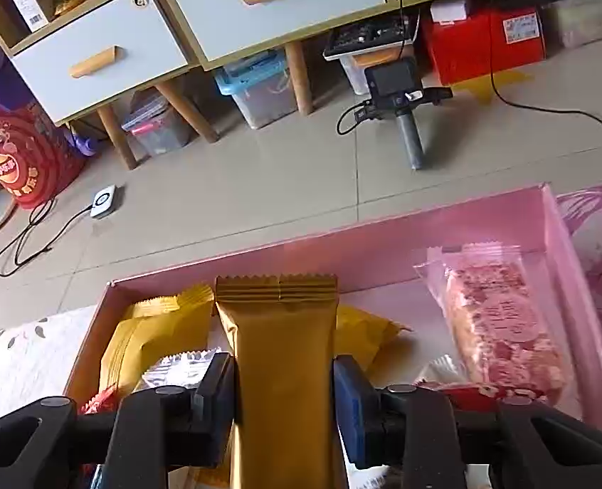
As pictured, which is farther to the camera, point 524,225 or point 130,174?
point 130,174

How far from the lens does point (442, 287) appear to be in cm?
23.0

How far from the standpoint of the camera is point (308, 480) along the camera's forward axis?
4.54 inches

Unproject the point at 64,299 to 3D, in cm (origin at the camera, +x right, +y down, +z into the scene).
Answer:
(-47.3, 11.1, 98.4)

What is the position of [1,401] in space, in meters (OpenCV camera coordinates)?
(-0.222, 0.118, 0.337)

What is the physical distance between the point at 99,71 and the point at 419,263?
94.9 centimetres

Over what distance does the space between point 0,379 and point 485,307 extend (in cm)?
35.0

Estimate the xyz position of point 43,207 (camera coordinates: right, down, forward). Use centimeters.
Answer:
(-68.8, -9.8, 129.8)

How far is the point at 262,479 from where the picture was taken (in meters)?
0.12

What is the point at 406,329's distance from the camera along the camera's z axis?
254 mm

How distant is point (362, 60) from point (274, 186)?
0.993 ft

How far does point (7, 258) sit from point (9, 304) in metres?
0.19

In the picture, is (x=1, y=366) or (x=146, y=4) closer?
(x=1, y=366)

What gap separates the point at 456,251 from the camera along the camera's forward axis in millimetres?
240

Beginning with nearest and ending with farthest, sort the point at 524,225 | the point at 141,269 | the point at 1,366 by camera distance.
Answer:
the point at 524,225 → the point at 1,366 → the point at 141,269

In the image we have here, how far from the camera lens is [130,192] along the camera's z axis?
45.68 inches

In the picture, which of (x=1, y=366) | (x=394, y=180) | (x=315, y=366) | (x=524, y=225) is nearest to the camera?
(x=315, y=366)

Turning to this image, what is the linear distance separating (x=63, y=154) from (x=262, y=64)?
2.025 ft

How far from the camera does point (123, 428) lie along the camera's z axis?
0.08 meters

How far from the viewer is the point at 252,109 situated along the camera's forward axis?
111.4 centimetres

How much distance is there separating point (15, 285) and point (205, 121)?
0.59m

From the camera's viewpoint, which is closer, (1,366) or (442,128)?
(1,366)

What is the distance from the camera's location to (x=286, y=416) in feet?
0.40
